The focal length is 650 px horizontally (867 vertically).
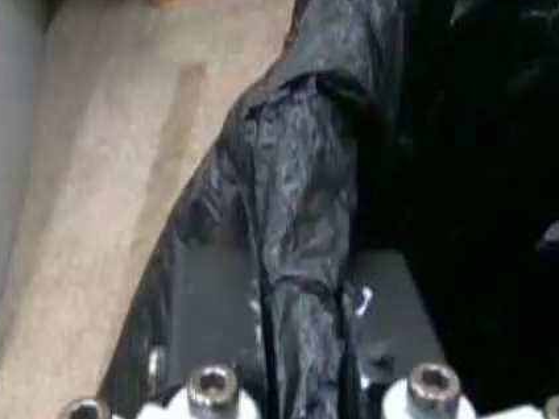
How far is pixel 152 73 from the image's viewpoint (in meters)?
0.950

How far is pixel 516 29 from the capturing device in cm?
17.1

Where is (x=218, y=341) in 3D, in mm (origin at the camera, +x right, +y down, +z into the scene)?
(-10, 16, 104)

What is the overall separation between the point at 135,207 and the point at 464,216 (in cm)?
59.5

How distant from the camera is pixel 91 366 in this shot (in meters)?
0.593

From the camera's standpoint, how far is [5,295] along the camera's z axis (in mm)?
679

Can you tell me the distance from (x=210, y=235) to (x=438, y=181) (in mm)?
77

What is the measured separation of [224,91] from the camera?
0.873 metres

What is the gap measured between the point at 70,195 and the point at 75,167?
0.051m

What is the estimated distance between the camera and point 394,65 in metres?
0.146

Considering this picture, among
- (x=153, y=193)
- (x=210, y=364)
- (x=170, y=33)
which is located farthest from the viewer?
(x=170, y=33)

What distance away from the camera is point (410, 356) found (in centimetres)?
10.6

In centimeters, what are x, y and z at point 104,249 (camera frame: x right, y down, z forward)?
(-19.5, 3.3, 70.4)

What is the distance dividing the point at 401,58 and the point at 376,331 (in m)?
0.057

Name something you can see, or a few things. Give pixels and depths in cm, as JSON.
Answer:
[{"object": "black bag", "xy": [514, 95], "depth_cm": 17.8}]

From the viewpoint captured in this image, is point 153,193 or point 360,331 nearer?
point 360,331

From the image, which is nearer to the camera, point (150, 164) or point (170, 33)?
point (150, 164)

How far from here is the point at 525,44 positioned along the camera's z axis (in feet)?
0.567
